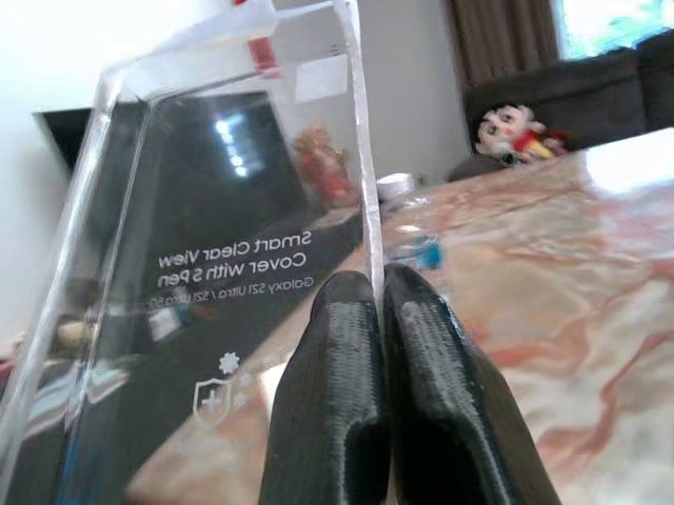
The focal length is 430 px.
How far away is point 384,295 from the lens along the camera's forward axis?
0.278ft

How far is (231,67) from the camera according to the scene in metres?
0.153

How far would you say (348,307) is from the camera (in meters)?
0.071

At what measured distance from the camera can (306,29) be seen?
0.466 ft

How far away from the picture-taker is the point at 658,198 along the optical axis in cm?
50.0

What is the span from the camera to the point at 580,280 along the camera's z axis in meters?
0.385

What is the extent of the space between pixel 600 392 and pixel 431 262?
0.595 feet

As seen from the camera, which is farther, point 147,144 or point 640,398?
point 640,398

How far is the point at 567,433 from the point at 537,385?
1.76 inches

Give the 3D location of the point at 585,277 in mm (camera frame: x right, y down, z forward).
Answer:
(224, 22, 389)

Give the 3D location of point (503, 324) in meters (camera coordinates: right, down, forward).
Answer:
(0.139, 0.060, 0.361)

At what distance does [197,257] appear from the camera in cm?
12.9

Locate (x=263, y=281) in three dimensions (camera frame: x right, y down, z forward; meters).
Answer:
(-0.021, 0.008, 0.120)

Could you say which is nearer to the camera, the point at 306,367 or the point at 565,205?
the point at 306,367

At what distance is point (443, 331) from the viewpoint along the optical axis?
6.6 centimetres

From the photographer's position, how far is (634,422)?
232 mm

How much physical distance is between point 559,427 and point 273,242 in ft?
0.705

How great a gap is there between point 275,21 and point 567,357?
282mm

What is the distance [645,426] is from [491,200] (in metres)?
0.546

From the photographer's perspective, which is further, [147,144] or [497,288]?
[497,288]

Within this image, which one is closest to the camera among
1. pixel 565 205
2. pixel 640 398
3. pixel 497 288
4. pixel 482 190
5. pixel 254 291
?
pixel 254 291

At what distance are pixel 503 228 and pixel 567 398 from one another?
34.8 cm

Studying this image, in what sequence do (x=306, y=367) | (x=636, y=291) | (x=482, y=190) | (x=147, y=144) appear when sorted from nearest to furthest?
(x=306, y=367) < (x=147, y=144) < (x=636, y=291) < (x=482, y=190)
